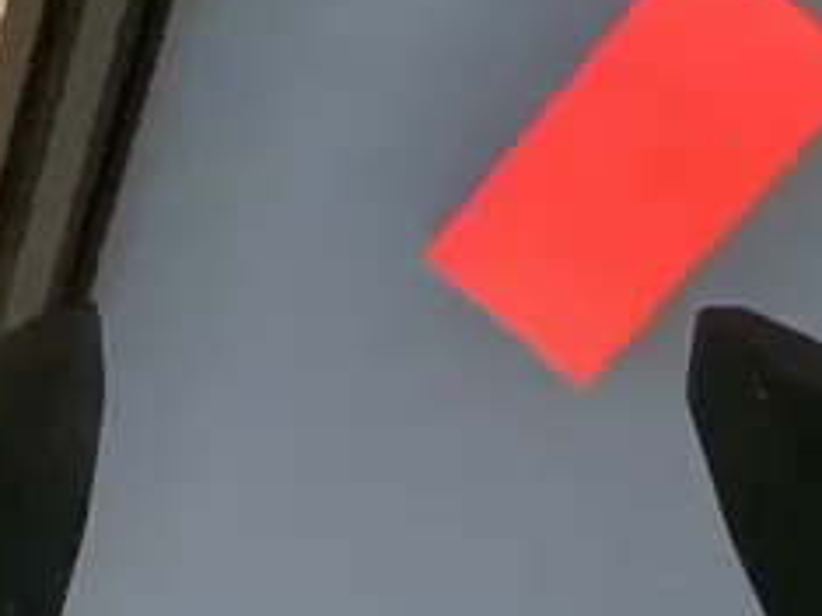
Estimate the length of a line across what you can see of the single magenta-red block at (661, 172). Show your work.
Real size: about 3.0 cm
Endpoints: (560, 87), (728, 229)
Apparent size = sqrt((728 - 560)^2 + (229 - 87)^2) = 220 px
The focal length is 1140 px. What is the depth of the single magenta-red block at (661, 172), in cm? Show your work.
Distance = focal length * real size / apparent size = 1140 * 3.0 / 220 = 15.5 cm
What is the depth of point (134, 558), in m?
0.215
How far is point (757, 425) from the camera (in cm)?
9.4
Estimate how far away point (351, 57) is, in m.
0.190
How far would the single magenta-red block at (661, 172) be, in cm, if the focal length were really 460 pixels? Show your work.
Distance = focal length * real size / apparent size = 460 * 3.0 / 220 = 6.3 cm
